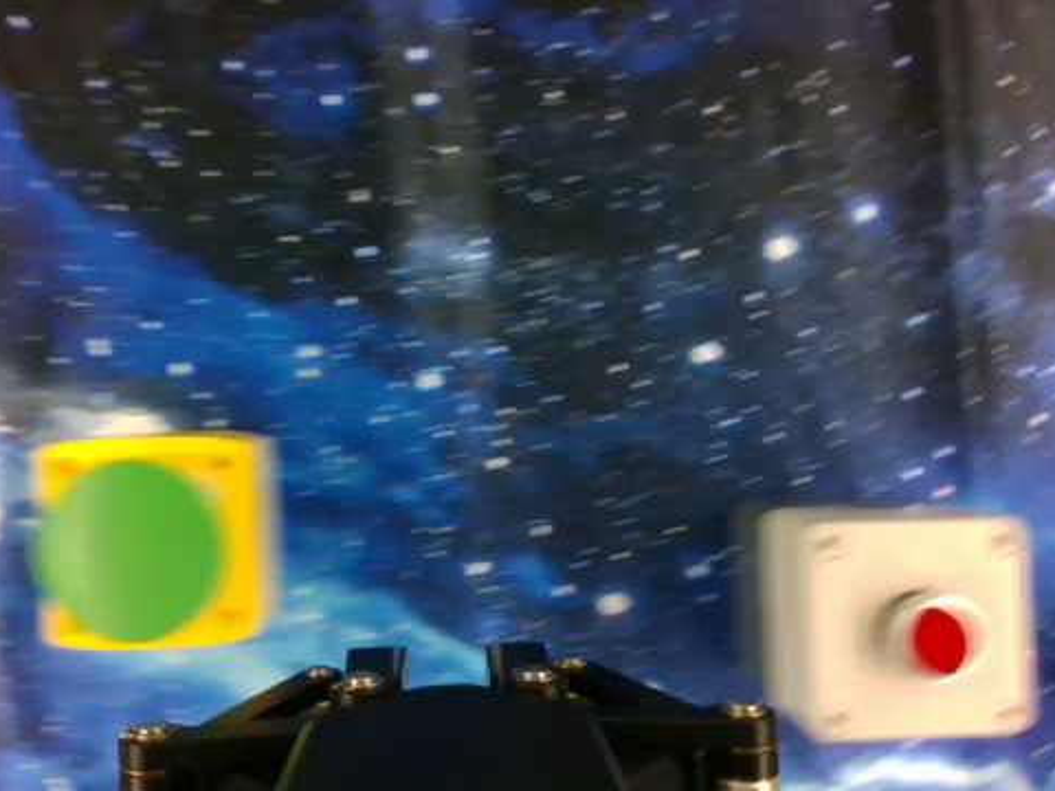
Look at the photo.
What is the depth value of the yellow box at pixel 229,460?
35.6 cm
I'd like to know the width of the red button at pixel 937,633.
1.9 cm
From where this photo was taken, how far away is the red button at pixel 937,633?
32.7 cm
